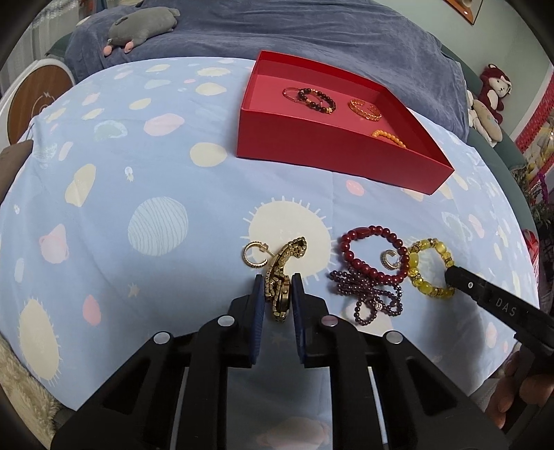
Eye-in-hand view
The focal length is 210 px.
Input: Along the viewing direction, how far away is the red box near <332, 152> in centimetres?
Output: ~17.6 centimeters.
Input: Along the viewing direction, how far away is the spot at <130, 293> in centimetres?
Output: ~10.5 centimeters.
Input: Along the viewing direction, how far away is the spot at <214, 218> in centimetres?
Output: ~14.6 centimeters.
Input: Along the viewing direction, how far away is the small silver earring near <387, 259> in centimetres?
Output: ~15.7 centimeters.
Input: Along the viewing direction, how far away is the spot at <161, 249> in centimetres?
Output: ~12.6 centimeters.
